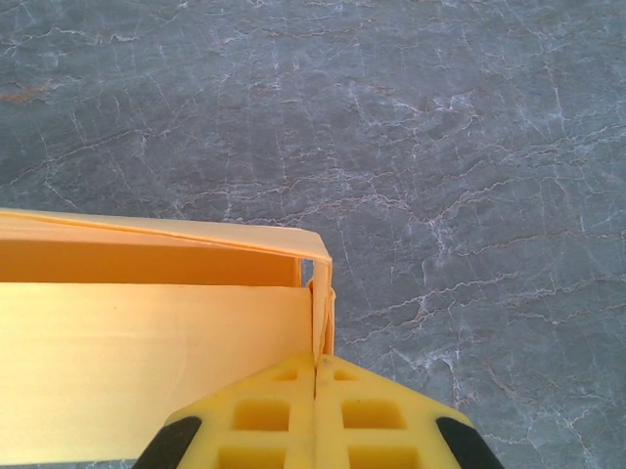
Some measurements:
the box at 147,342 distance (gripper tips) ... 4.1 centimetres.
